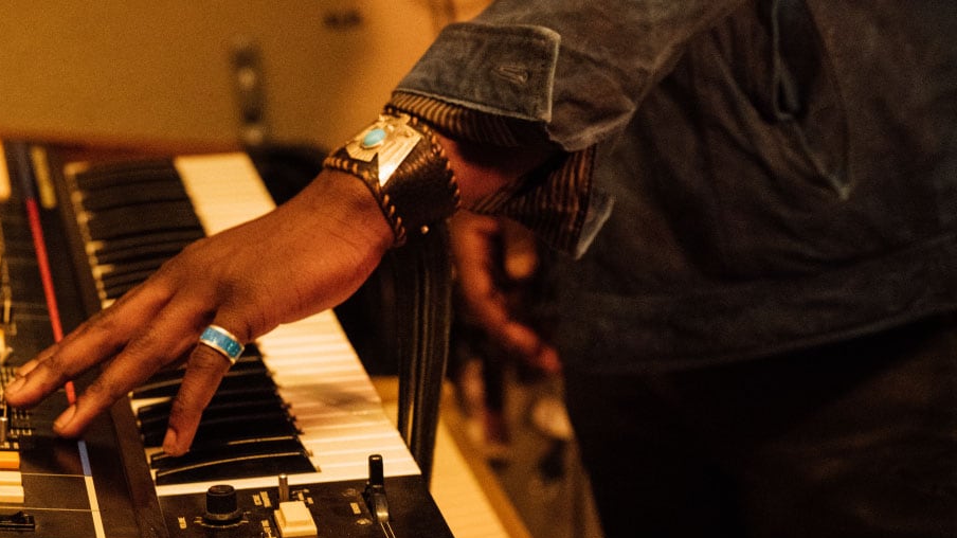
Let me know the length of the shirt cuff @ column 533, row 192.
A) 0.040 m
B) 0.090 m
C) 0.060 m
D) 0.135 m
D)
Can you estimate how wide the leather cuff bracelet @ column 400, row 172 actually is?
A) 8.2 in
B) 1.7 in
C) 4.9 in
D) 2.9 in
B)
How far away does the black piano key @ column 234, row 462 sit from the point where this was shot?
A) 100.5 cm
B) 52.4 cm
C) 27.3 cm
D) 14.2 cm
A)
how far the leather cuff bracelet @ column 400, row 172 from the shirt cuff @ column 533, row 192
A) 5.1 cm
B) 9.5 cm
B)
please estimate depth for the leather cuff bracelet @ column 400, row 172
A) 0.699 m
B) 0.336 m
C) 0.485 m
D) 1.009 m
D)
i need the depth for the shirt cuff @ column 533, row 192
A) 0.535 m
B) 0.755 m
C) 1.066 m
C)
